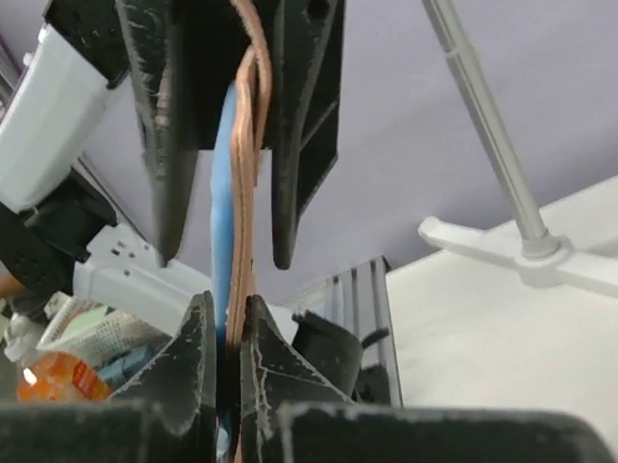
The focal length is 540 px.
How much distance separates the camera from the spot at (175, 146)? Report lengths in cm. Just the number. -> 16.5
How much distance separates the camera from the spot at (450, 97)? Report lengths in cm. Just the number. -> 67.4
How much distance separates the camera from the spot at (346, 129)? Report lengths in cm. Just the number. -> 70.2
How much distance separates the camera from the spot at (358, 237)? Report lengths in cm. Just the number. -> 78.2
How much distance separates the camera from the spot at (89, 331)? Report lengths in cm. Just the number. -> 93.8
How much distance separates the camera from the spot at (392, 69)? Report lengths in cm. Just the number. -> 66.0
